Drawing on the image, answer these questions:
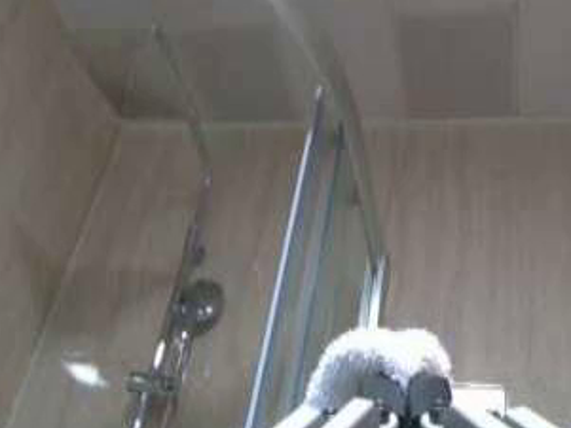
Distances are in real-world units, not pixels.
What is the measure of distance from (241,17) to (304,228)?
0.551 metres

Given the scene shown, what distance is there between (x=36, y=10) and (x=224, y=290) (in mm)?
705

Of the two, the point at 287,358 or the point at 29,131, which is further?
the point at 29,131

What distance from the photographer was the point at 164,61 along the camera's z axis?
139.3cm

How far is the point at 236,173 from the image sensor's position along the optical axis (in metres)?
1.740

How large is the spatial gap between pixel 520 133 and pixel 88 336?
1163 mm

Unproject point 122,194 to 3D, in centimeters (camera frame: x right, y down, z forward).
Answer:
(-44.8, -4.4, 180.8)

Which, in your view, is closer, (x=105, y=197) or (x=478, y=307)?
(x=478, y=307)

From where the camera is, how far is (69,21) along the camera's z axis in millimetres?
1694

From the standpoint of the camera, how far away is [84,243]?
1751 mm

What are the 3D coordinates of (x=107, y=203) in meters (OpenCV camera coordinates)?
(-0.488, -0.024, 1.805)

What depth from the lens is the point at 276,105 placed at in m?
1.714

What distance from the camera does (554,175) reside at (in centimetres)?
146.2

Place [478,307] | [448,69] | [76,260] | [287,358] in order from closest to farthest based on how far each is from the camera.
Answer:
[287,358], [478,307], [448,69], [76,260]

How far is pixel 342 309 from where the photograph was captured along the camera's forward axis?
4.624 ft

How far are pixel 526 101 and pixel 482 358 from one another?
54.0 cm

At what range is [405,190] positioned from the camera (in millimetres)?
1571

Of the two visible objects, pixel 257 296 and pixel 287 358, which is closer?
pixel 287 358

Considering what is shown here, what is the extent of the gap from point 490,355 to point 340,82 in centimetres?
55.9

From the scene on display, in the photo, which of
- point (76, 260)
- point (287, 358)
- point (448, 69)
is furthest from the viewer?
point (76, 260)

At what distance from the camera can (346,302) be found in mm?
1424

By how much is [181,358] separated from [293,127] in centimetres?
56.9

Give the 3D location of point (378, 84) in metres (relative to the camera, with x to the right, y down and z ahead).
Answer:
(0.250, -0.259, 1.613)
